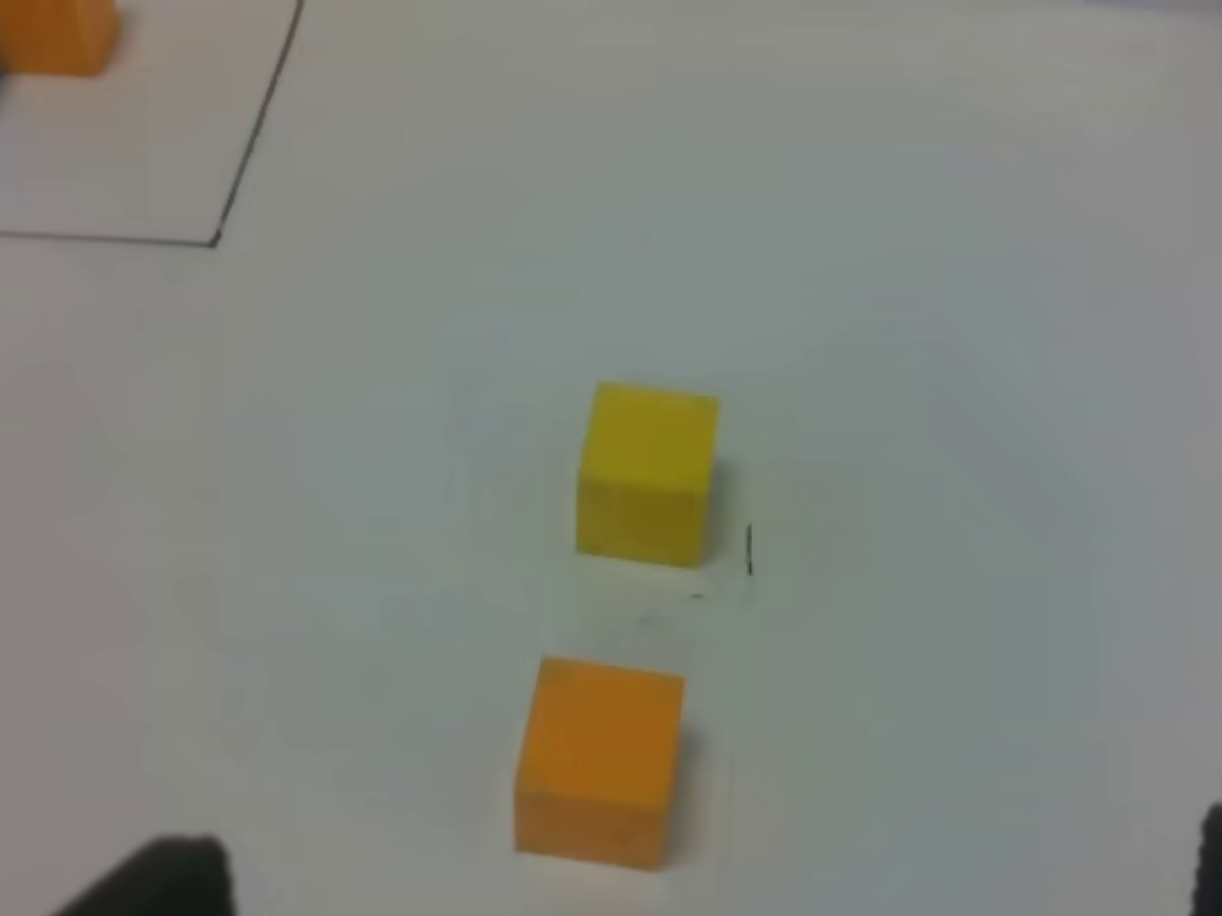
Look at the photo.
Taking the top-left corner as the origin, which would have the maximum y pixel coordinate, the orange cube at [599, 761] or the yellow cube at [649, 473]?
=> The orange cube
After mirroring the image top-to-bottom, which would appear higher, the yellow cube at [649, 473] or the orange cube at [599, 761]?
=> The orange cube
